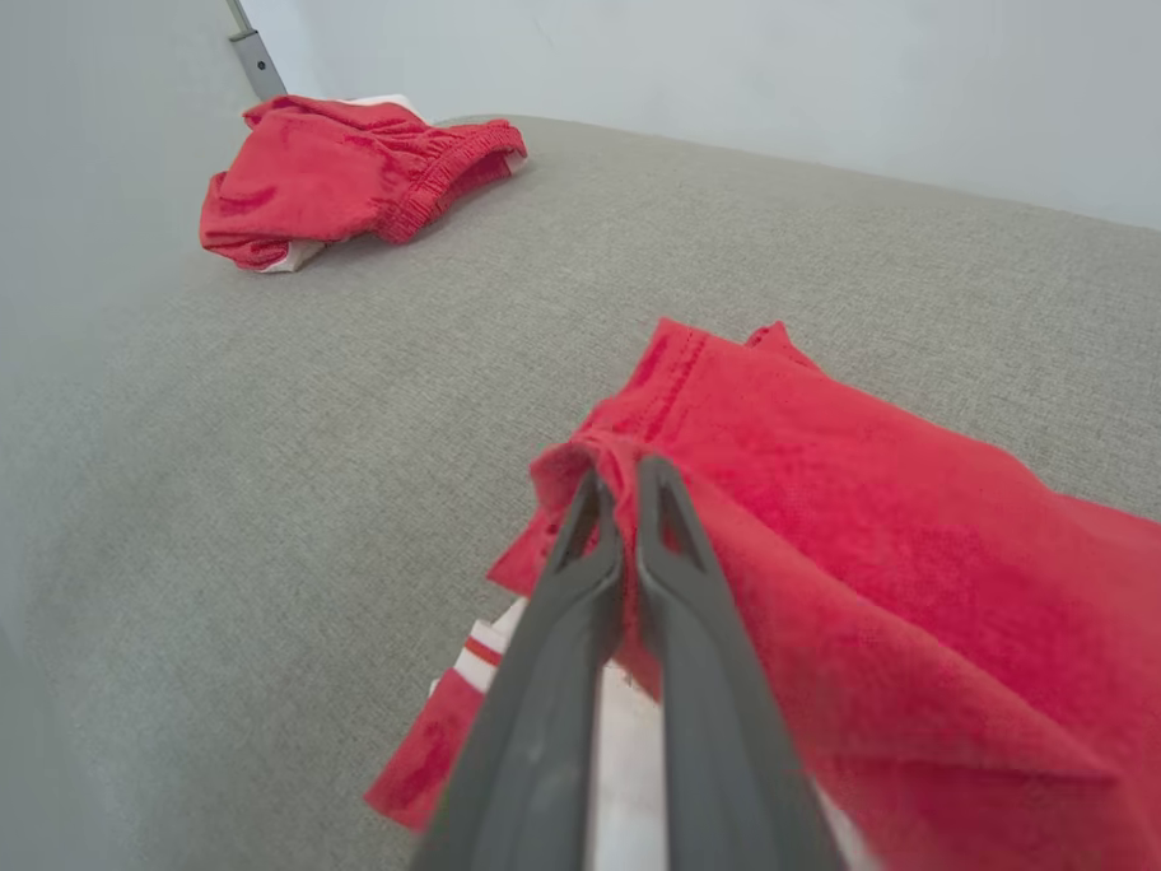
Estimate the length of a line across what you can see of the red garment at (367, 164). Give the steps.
True size ≈ 19.7 cm
Endpoints: (207, 195), (520, 135)
Apparent size = √((520 − 207)² + (195 − 135)²) = 319 px
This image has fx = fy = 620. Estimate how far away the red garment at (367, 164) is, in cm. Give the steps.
Distance from the camera = focal length × true size ÷ apparent size = 620 × 19.7 ÷ 319 = 38.3 cm
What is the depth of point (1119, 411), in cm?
21.1
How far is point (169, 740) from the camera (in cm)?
19.8
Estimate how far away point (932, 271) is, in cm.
28.2
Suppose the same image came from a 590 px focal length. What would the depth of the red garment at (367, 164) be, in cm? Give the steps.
Distance from the camera = focal length × true size ÷ apparent size = 590 × 19.7 ÷ 319 = 36.4 cm
